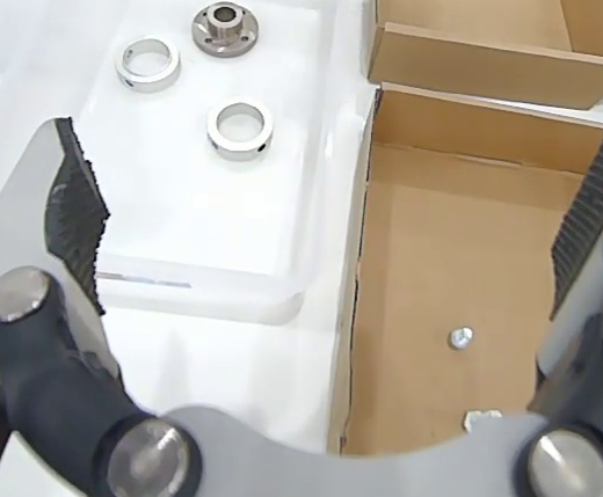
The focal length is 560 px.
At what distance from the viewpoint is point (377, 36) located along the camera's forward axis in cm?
40.5

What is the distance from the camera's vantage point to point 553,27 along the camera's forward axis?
1.619ft

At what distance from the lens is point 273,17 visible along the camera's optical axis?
474 millimetres

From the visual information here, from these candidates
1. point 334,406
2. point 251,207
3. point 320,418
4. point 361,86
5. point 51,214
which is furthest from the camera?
point 361,86

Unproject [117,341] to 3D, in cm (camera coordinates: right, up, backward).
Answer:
(-11.4, -5.3, -37.9)

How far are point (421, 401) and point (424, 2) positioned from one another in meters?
0.346

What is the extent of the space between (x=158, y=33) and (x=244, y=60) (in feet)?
0.252

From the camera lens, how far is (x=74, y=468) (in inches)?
2.90

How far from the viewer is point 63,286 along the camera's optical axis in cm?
9.0

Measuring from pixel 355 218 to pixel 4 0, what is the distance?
1.386 metres

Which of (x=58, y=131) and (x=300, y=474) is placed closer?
(x=300, y=474)

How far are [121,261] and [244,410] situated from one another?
4.87 inches

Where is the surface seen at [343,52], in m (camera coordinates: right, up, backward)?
(0.029, 0.167, -0.465)

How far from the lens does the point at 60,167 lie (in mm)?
108

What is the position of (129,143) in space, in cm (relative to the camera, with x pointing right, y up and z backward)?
(-13.2, 7.8, -42.3)

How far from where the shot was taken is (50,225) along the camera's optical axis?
0.326 feet

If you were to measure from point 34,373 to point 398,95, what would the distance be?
0.337m

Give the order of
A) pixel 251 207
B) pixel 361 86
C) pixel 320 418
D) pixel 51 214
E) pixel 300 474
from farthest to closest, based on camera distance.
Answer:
pixel 361 86 > pixel 251 207 > pixel 320 418 > pixel 51 214 > pixel 300 474

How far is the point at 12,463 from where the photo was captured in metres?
0.355

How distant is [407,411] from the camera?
37.4 cm

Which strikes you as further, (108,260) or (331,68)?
(331,68)

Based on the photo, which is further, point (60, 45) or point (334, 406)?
point (60, 45)

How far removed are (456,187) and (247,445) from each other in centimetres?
38.5
